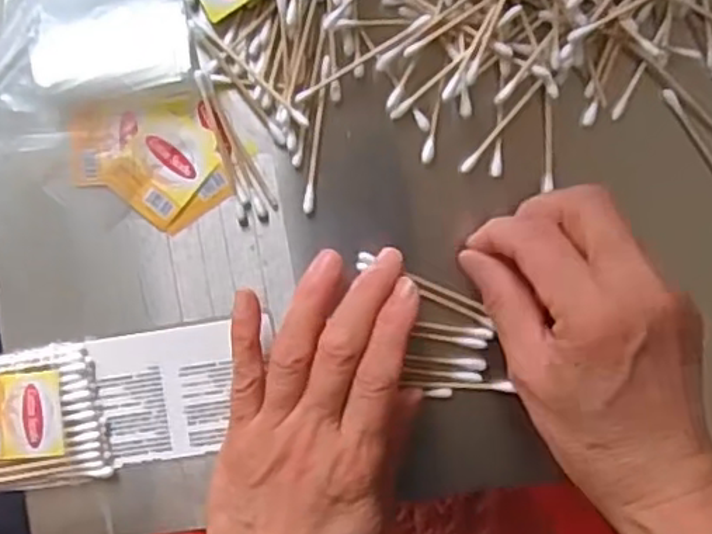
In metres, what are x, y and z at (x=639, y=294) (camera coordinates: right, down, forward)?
(0.101, 0.009, 0.315)

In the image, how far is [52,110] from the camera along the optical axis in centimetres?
37.5

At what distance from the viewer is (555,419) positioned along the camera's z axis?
1.083 ft

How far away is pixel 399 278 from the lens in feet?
1.216

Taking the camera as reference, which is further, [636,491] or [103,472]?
[103,472]

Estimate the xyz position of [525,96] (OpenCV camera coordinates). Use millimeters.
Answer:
(76, -77, 383)

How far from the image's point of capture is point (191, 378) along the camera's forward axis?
39.0cm

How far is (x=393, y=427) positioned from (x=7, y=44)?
25.4cm

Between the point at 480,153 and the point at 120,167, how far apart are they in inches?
6.57

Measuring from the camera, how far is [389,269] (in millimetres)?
372

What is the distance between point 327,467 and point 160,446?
0.089m

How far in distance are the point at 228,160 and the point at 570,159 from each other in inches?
6.14

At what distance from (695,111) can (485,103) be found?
0.303 ft

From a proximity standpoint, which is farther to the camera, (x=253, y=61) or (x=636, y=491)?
(x=253, y=61)

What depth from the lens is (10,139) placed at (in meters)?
0.381

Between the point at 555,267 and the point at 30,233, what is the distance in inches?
9.49

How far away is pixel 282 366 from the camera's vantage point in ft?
1.170

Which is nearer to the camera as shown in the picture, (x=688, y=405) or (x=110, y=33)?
(x=688, y=405)

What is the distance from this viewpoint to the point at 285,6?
14.57 inches

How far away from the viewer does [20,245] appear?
388 millimetres

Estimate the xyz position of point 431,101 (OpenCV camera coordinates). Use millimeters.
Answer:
(34, -76, 384)
